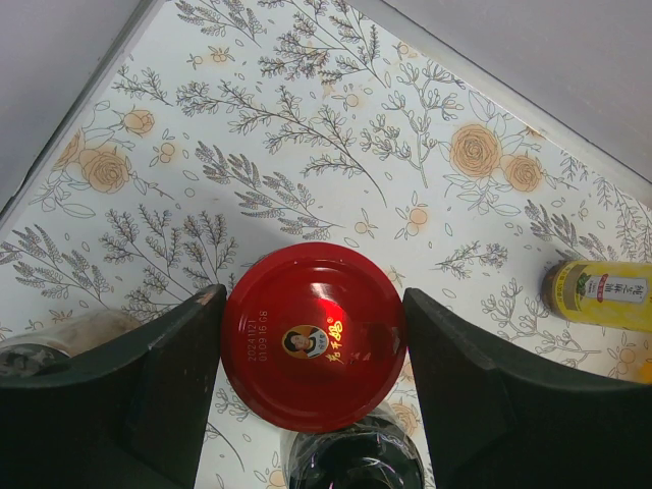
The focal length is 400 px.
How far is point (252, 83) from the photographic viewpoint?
27.3 cm

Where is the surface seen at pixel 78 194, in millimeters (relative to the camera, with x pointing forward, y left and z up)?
(258, 156, 35)

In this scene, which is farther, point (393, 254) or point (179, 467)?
point (393, 254)

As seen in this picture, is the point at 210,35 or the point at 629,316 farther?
the point at 210,35

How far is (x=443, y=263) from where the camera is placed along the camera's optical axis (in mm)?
284

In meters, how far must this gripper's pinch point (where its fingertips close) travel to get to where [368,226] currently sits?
0.14

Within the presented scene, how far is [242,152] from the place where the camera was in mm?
271

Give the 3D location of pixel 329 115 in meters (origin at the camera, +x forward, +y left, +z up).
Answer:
(0.278, -0.008, 0.092)

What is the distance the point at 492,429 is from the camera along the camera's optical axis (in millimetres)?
73

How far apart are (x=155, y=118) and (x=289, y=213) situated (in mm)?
109

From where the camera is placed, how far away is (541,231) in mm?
294

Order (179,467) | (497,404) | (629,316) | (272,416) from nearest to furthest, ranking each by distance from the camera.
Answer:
(497,404)
(179,467)
(272,416)
(629,316)

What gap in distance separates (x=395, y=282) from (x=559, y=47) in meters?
0.19

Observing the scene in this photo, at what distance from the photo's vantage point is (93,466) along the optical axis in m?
0.07

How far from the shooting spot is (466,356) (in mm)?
86

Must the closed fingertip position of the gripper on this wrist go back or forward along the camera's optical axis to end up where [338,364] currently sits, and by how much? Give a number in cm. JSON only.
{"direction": "back", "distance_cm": 1.8}

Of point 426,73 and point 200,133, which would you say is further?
point 426,73

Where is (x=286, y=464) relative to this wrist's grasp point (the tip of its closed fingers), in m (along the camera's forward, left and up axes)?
(0.040, 0.014, -0.085)

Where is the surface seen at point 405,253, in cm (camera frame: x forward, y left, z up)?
(28.1, -6.2, -0.3)

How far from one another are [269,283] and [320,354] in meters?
0.03

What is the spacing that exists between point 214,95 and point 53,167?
0.376 feet

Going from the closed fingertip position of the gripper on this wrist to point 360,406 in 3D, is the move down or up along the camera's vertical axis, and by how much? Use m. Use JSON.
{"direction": "down", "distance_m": 0.034}

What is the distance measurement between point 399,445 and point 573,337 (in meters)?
0.20

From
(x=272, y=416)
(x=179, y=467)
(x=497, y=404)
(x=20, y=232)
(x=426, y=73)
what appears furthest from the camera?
(x=426, y=73)

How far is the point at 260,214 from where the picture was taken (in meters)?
0.27

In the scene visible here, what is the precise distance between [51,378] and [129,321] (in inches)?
8.21

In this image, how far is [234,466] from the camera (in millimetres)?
263
